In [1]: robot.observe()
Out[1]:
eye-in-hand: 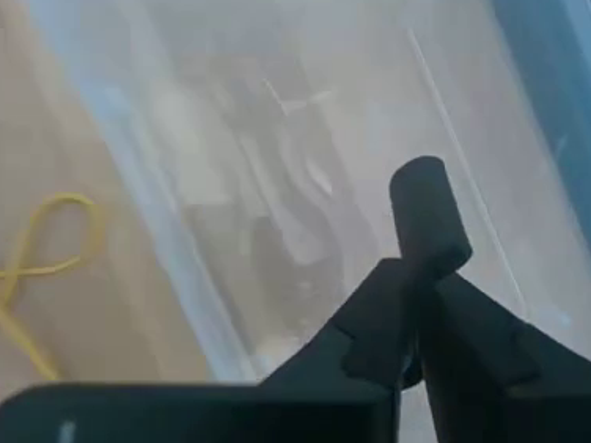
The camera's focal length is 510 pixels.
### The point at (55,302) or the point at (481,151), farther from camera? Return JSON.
{"estimate": "point at (481,151)"}

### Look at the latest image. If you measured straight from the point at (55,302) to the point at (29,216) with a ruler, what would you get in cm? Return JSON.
{"estimate_cm": 3.1}

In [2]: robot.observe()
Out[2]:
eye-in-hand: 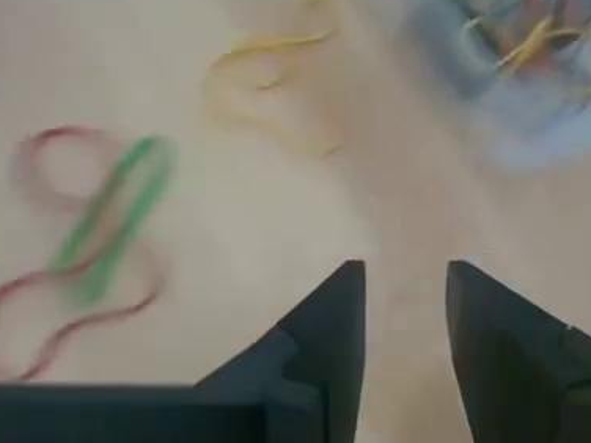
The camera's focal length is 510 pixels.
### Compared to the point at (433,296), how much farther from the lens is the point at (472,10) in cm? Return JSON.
{"estimate_cm": 3.7}

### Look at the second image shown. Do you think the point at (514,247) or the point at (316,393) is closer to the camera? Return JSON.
{"estimate": "point at (316,393)"}

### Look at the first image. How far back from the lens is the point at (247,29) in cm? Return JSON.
{"estimate_cm": 20.4}

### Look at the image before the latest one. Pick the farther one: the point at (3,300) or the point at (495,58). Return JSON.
{"estimate": "point at (495,58)"}

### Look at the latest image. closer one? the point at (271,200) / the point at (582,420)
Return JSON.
{"estimate": "point at (582,420)"}

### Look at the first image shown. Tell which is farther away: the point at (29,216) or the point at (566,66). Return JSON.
{"estimate": "point at (566,66)"}

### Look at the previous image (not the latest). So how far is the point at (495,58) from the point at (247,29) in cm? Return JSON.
{"estimate_cm": 11.4}

